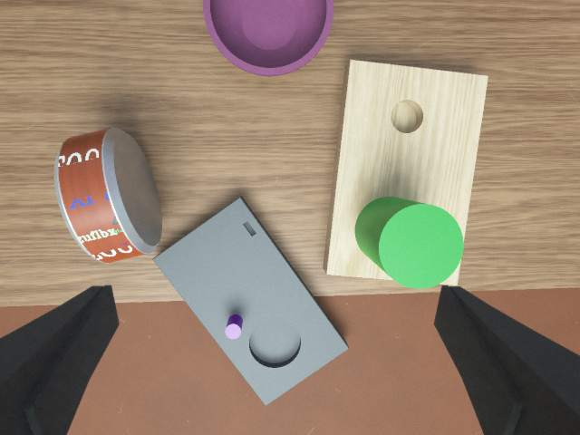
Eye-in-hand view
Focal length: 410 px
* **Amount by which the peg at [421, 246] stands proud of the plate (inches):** 2.6
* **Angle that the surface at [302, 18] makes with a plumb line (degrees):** 58
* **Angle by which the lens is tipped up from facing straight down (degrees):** 7
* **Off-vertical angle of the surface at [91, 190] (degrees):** 84
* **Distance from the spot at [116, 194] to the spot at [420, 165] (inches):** 8.2
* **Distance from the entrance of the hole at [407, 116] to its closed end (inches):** 0.6
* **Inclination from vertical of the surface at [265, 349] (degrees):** 90
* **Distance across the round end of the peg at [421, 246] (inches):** 2.0
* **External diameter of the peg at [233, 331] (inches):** 0.4
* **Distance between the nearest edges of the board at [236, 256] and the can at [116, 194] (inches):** 0.5
